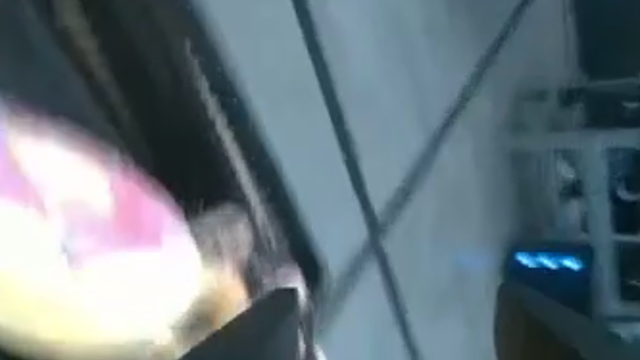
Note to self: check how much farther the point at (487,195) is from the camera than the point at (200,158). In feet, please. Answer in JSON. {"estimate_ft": 9.6}
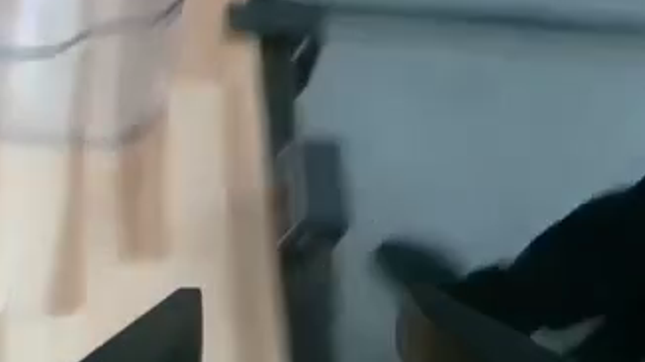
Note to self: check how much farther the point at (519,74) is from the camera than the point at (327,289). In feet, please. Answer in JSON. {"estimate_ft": 4.5}
